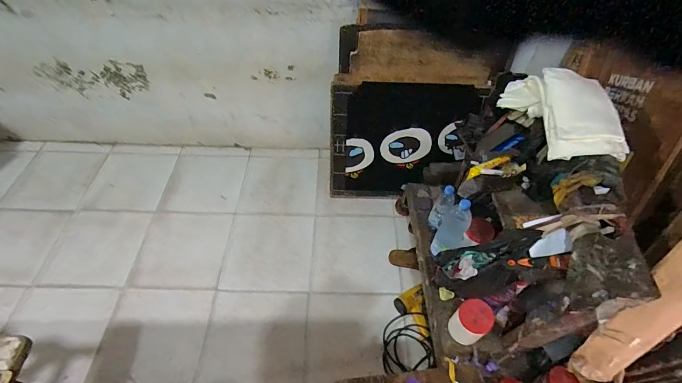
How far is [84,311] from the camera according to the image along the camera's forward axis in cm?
140.7

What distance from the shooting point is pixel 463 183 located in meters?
1.516

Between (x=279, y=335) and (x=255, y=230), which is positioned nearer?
(x=279, y=335)

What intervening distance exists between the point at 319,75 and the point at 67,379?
1621mm

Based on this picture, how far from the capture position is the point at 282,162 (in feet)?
6.307

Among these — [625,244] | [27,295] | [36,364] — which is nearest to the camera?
[625,244]

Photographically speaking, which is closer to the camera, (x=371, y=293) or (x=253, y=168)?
(x=371, y=293)

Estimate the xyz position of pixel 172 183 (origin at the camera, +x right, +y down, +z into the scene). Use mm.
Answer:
(-914, -45, 1857)

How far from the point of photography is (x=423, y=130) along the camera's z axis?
5.398 ft

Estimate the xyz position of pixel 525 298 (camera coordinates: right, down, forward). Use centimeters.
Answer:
(63.2, 36.7, 117.2)

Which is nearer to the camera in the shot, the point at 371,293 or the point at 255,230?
the point at 371,293

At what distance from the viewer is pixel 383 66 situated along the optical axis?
4.910ft

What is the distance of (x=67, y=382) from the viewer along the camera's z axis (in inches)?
51.02

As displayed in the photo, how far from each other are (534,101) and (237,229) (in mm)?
1337

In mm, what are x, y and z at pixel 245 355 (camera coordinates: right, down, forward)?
(-384, 663, 1377)

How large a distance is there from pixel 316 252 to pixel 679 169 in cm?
128.7

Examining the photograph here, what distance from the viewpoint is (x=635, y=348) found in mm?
971

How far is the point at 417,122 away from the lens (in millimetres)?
1659

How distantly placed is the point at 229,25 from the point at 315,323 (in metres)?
1.344

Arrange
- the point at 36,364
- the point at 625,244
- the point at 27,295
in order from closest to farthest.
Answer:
the point at 625,244, the point at 36,364, the point at 27,295

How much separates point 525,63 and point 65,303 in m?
2.161

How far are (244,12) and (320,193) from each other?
0.918 metres

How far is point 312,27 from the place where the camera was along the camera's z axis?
1.486 meters
